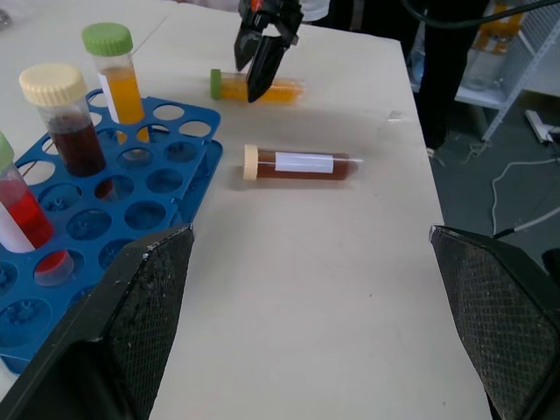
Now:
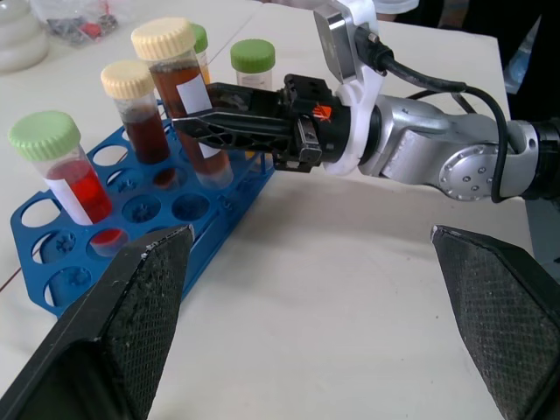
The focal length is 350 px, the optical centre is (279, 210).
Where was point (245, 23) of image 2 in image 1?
[162, 23]
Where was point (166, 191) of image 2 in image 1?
[111, 202]
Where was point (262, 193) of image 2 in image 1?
[207, 195]
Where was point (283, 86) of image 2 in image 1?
[211, 88]
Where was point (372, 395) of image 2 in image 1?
[339, 374]
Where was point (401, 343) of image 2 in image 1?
[357, 322]
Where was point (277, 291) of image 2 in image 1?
[236, 292]
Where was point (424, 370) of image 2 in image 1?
[380, 343]
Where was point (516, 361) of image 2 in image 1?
on the gripper
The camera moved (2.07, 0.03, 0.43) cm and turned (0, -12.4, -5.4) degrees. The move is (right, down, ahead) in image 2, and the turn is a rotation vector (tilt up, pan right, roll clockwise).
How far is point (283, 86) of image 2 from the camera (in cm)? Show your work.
Match in image 1: (211, 88)
Lens distortion: small
With the camera's turn undone = (211, 88) rotated by (0, 12.4, 5.4) degrees = (299, 88)
Disparity in x = 299 - 283 = 16 px
Pixels from centre = 299 - 279 = 20 px
Depth = (focal length · move right - pixels from centre · move ahead) / disparity = (350 · 2.07 - 20 · 0.43) / 16 = (724.5 - 8.6) / 16 = 715.9 / 16 = 44.7 cm
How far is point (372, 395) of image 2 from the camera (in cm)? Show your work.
Match in image 1: (339, 374)
Lens distortion: small
With the camera's turn undone = (339, 374) rotated by (0, 12.4, 5.4) degrees = (404, 393)
Disparity in x = 404 - 372 = 32 px
Pixels from centre = 404 - 279 = 125 px
Depth = (focal length · move right - pixels from centre · move ahead) / disparity = (350 · 2.07 - 125 · 0.43) / 32 = (724.5 - 53.75) / 32 = 670.75 / 32 = 21.0 cm
